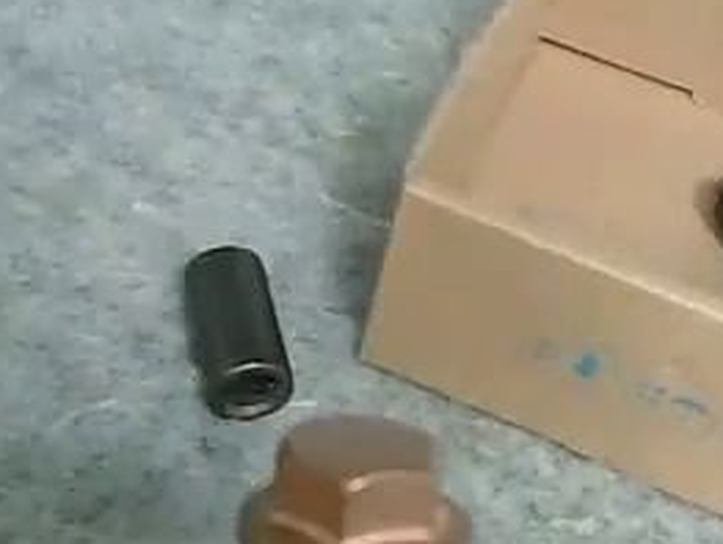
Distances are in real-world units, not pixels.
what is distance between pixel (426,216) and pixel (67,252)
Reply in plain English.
It's about 8.7 cm.
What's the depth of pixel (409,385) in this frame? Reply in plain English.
27.1 cm.
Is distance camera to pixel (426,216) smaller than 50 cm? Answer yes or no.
Yes
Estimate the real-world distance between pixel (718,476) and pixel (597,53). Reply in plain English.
Close to 15.7 cm.
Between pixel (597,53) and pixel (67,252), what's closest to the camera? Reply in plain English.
Pretty sure it's pixel (67,252).
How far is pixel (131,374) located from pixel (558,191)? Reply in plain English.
roughly 12.9 cm
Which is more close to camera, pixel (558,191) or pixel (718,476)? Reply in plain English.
Pixel (718,476) is closest.
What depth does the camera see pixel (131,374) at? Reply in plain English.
Close to 25.8 cm.
